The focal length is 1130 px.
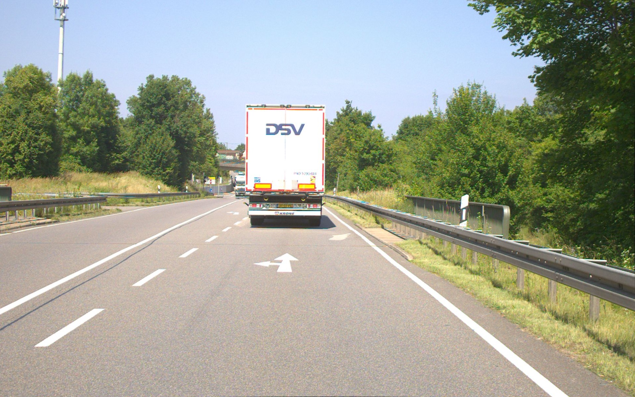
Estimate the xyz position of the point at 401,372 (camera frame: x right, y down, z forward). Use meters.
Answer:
(0.68, 1.40, 8.94)

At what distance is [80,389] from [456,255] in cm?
1477

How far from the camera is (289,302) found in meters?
13.9

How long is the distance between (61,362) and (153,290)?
583 cm

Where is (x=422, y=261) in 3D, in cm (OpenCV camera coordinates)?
(202, 127, 2143)

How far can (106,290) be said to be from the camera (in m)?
15.2

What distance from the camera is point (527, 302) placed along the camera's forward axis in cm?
1370

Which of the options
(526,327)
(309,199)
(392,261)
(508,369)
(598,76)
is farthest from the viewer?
(309,199)

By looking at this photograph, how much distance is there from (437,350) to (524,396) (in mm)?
2048

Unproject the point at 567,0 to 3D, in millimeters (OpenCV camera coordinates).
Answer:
(5291, -4041, 23771)

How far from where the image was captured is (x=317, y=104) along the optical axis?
35.5 meters

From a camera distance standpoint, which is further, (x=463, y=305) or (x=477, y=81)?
(x=477, y=81)

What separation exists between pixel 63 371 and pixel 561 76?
70.4 ft

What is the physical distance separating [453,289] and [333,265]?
175 inches

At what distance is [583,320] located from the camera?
12096mm

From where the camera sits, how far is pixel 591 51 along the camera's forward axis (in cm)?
2636

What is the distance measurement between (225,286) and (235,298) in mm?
1649

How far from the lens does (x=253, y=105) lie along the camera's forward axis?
35.5 metres

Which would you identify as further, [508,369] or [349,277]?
[349,277]

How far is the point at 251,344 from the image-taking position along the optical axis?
10283 millimetres

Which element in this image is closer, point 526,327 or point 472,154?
point 526,327

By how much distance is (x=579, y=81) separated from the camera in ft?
80.1

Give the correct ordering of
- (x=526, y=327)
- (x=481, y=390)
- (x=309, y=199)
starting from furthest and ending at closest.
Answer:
1. (x=309, y=199)
2. (x=526, y=327)
3. (x=481, y=390)
